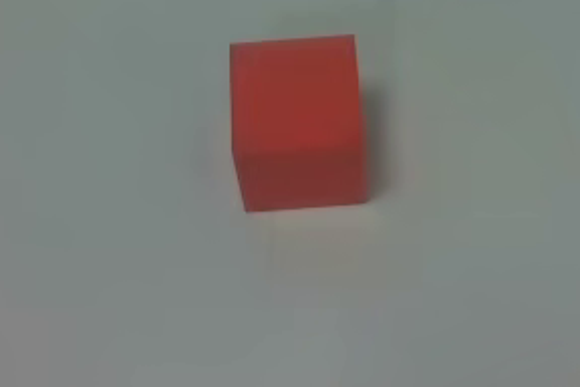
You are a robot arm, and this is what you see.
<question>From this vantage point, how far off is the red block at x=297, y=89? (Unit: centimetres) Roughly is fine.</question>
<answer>37 centimetres</answer>
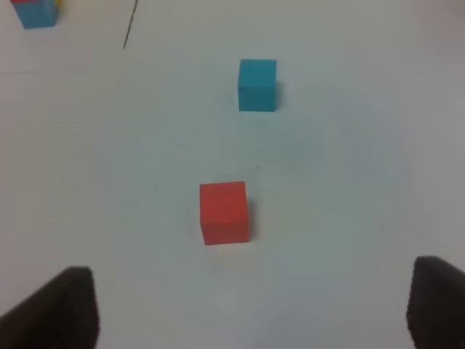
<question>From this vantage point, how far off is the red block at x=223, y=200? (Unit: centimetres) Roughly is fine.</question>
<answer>37 centimetres</answer>
